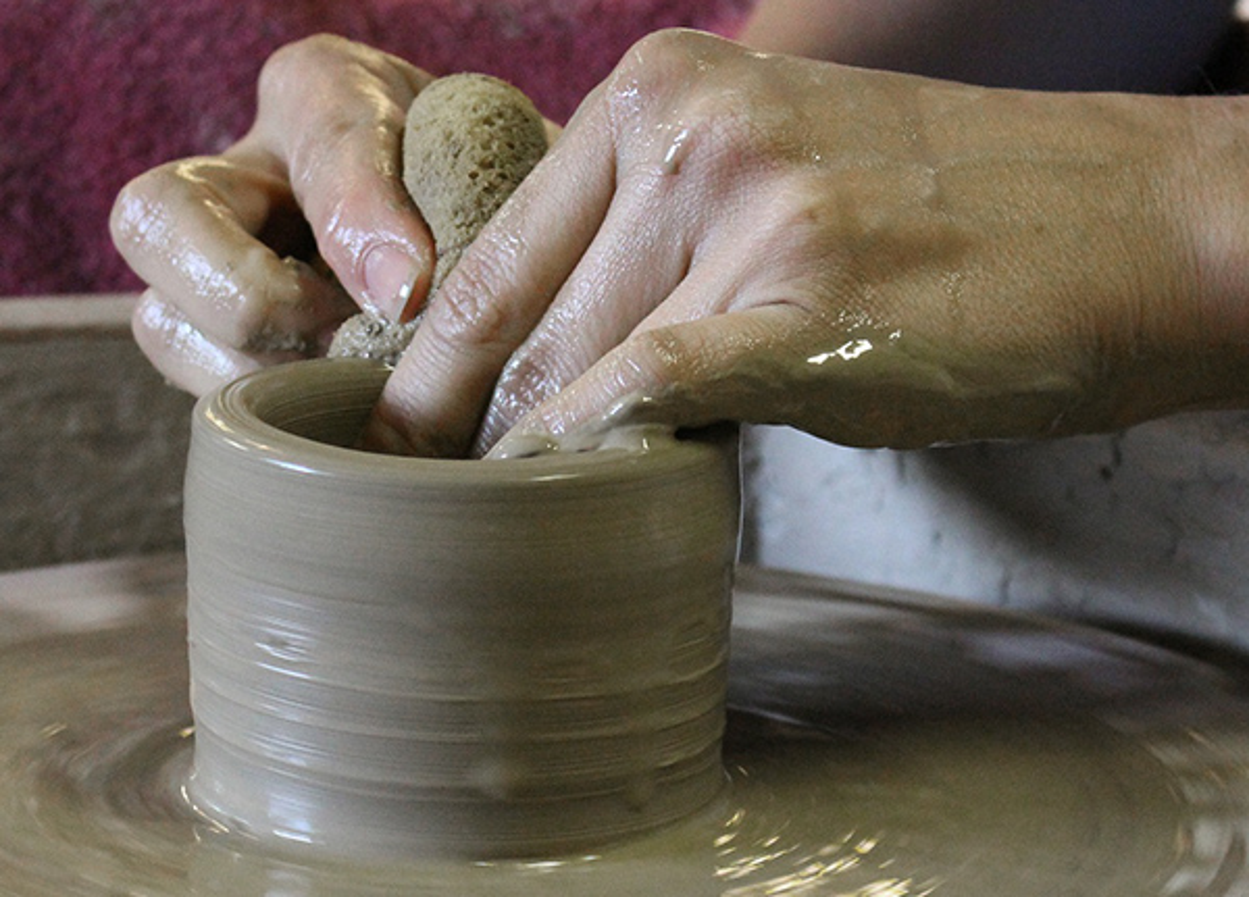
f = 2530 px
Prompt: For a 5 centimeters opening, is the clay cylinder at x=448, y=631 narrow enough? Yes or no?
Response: no

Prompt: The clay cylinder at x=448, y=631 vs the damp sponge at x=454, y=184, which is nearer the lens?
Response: the clay cylinder

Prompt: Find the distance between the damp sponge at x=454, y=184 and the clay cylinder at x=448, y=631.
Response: 147 millimeters

